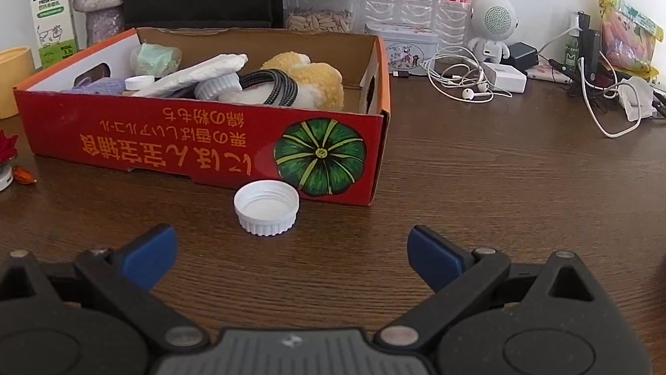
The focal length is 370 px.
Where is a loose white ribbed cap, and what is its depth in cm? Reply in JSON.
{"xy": [266, 207], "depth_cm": 22.8}
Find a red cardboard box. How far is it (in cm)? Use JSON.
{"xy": [175, 146], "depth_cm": 25.5}
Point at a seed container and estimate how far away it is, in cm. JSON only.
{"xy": [318, 3], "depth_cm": 49.4}
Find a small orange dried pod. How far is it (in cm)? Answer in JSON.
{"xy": [24, 175], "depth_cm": 25.7}
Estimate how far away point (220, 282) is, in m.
0.192
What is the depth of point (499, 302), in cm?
7.6
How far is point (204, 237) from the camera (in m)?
0.223
